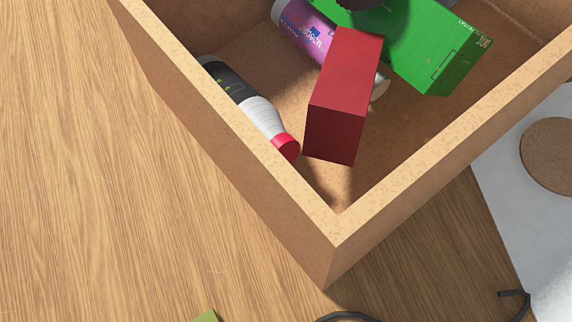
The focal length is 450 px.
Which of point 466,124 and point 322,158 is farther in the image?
point 322,158

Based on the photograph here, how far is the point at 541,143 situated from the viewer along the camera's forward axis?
1.542ft

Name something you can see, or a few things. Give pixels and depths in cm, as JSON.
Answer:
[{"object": "block", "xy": [342, 96], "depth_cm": 35.7}]

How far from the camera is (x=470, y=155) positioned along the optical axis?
15.87 inches

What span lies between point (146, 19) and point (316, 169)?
8.62 inches

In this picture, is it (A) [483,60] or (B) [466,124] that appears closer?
(B) [466,124]

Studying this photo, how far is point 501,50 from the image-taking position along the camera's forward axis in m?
0.52

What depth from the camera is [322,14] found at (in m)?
0.49

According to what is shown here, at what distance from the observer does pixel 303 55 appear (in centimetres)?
52.7

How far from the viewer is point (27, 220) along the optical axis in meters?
0.45

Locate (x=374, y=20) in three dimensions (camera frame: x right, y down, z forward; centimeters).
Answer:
(8.4, -13.3, 42.8)

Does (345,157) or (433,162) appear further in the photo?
(345,157)

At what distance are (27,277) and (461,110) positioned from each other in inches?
18.57

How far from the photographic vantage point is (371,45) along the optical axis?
1.332ft

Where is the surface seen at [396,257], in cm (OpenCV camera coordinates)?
(10.5, 9.1, 43.0)

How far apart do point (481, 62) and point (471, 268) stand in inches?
9.36

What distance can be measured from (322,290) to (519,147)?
0.26 m

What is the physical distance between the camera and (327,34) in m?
0.48
